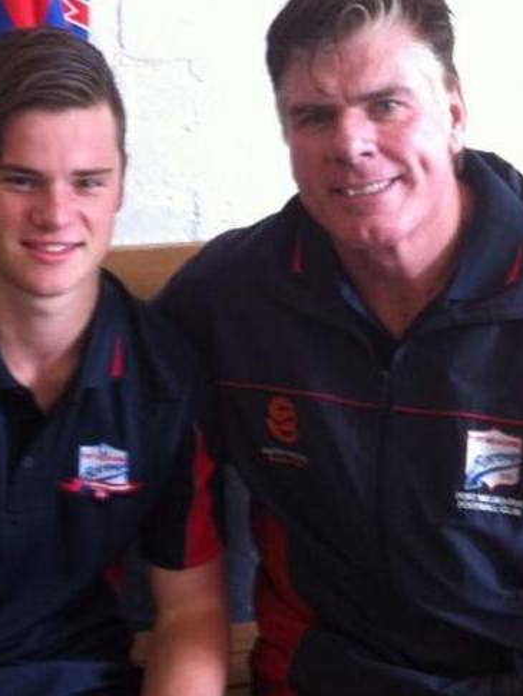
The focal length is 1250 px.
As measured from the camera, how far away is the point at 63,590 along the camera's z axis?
1.42 metres

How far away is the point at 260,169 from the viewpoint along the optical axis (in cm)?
181

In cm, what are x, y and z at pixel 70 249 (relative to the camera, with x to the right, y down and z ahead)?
(-19, -10, 128)

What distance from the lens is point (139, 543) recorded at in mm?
1495

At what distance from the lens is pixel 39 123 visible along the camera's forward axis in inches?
49.8

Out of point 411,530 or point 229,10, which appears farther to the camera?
point 229,10

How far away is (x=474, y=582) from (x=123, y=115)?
64 centimetres

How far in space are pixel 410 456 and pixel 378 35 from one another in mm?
450

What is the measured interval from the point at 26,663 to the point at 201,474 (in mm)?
293

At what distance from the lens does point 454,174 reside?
1415 mm

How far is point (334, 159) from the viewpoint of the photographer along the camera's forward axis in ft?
4.35

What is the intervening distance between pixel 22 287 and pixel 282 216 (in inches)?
13.9

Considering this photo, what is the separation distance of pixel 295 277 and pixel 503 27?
0.64 m

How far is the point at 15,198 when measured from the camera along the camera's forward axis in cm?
127

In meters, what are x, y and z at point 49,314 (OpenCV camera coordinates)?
(-0.23, -0.04, 1.33)

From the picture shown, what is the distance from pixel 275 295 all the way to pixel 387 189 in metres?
0.20

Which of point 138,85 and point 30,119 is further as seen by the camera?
point 138,85

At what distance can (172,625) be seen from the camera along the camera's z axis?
4.72 ft

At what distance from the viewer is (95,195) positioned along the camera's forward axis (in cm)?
131

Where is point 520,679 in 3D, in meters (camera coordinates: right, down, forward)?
(0.29, 0.37, 1.39)
